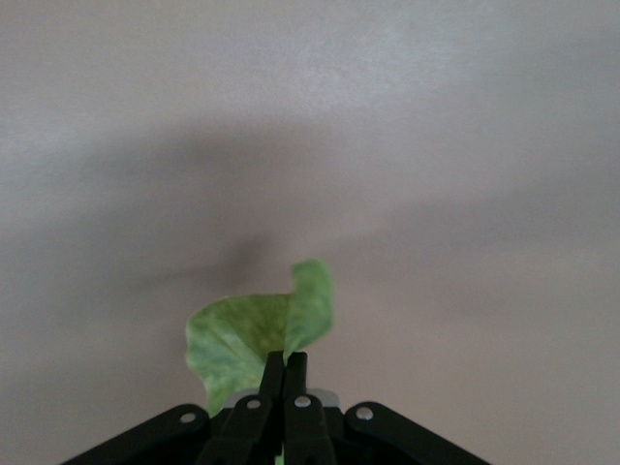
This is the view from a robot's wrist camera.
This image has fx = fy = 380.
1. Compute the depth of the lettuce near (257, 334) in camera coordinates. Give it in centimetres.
17.1 cm
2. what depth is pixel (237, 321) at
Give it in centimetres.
17.4 cm
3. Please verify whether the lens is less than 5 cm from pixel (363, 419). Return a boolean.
False
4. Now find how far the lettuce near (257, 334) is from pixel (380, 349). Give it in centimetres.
17.1 cm
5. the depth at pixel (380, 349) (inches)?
12.3 in
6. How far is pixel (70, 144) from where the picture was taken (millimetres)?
254 mm
